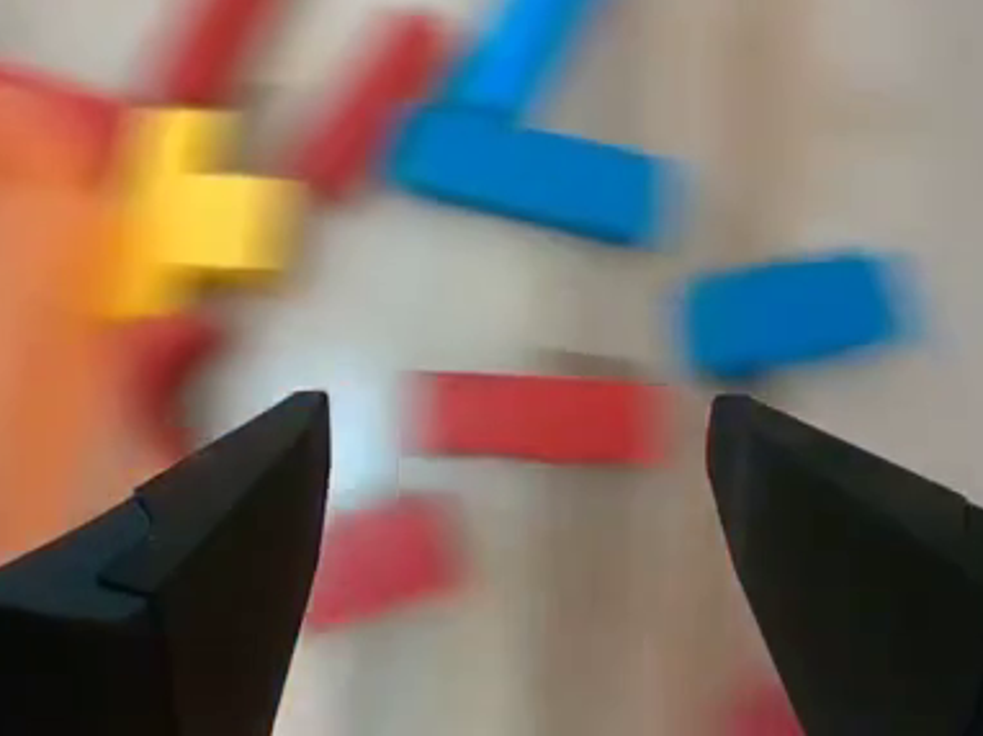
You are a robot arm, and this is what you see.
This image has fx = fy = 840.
From the camera's view, which side of the red block near (554,418) should you push, left or right, to slide it toward the blue block near (783,312)?
Answer:
Left
After a quarter turn to the left, which edge would the blue block near (783,312) be closer to, the top or bottom?
Answer:
Top
